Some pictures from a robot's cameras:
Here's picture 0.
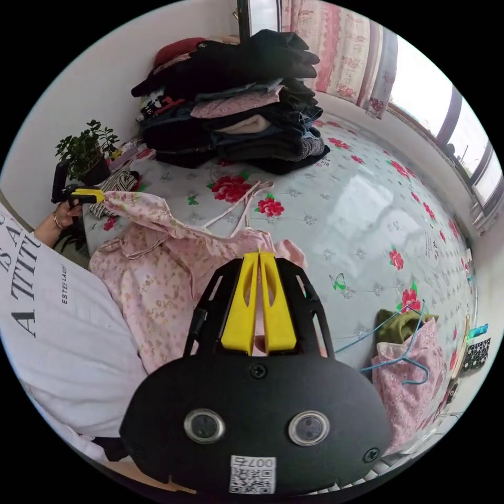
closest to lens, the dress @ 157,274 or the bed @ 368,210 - the dress
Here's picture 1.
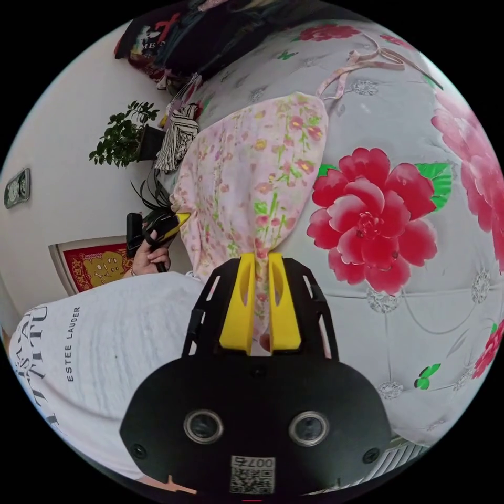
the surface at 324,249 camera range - 13.5 centimeters
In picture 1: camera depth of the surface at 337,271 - 12.6 centimeters
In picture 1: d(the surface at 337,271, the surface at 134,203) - 142.1 centimeters
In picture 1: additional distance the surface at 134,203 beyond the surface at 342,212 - 83.4 centimeters
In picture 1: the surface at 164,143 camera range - 47.9 centimeters
